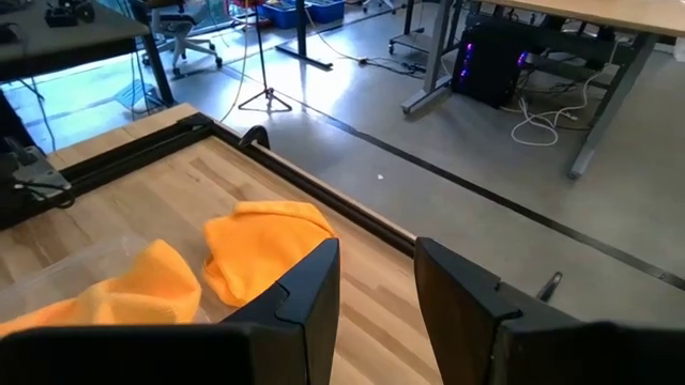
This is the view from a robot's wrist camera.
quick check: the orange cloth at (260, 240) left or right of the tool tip left
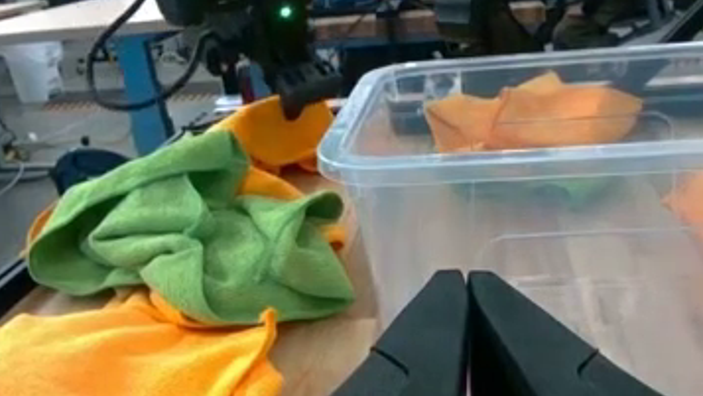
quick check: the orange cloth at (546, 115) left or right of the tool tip right
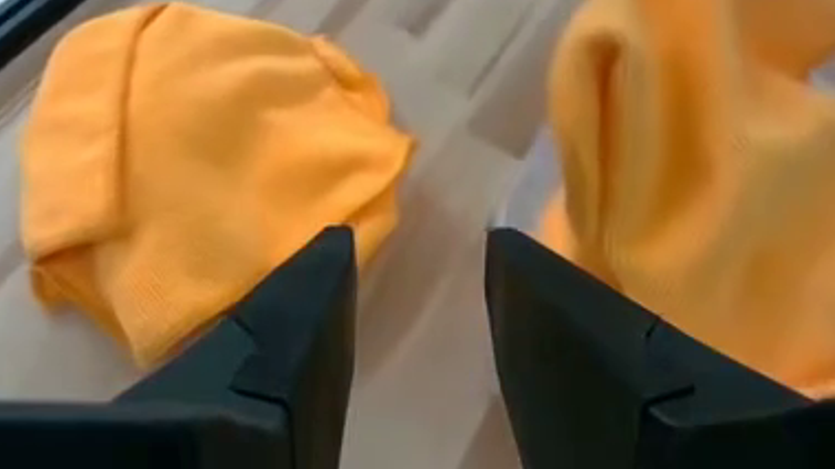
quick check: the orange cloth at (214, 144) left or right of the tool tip left
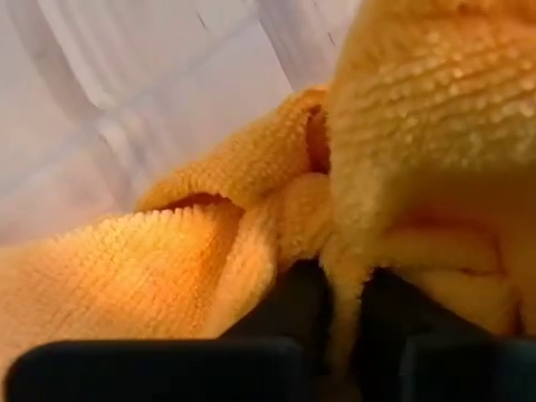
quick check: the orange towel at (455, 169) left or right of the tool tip right
